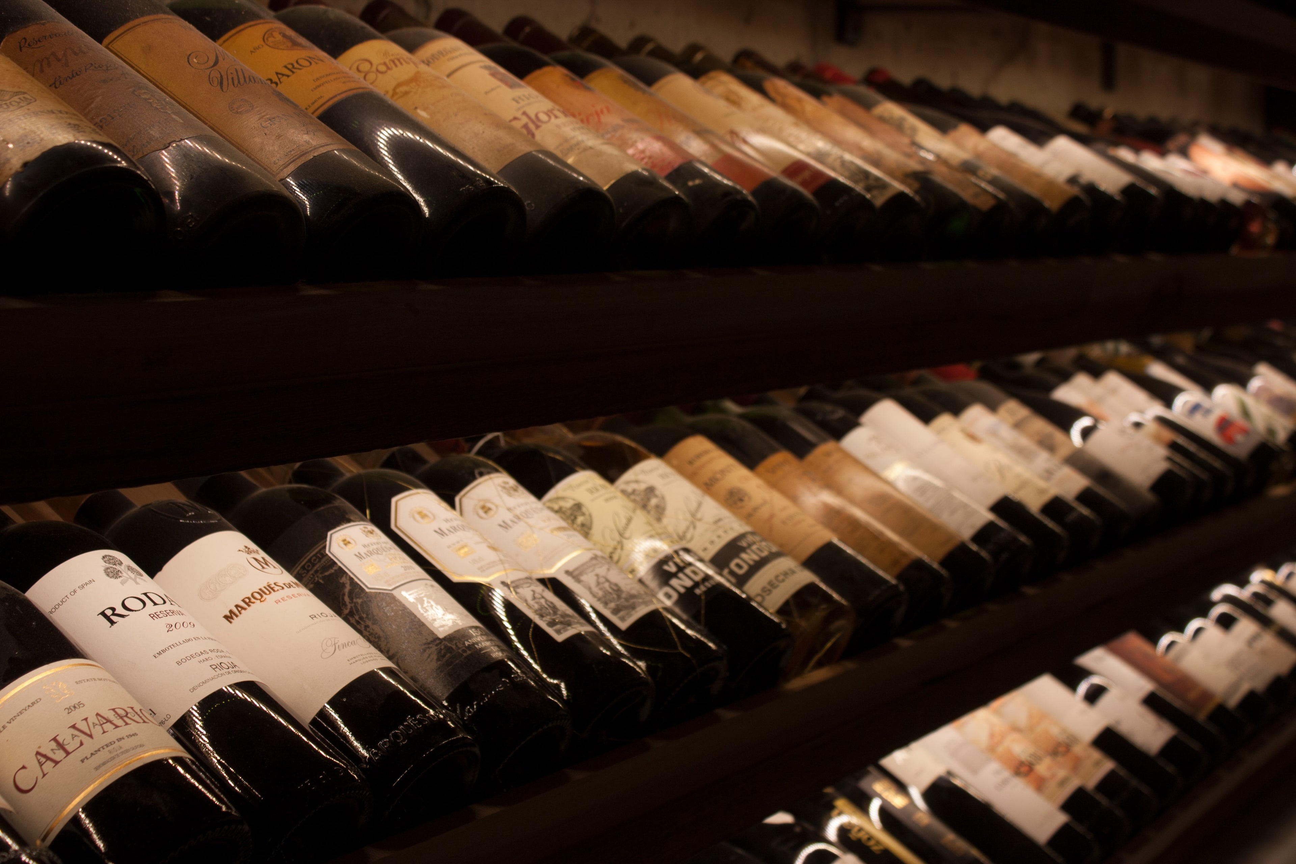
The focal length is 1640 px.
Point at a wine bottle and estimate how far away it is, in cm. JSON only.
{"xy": [298, 650], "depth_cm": 72.9}
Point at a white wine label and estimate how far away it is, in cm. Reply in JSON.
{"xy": [267, 622], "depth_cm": 73.5}
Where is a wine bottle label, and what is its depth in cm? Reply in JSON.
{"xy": [223, 92], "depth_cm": 73.7}
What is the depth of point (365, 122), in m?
0.776
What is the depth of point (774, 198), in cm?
91.5
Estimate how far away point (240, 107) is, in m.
0.732
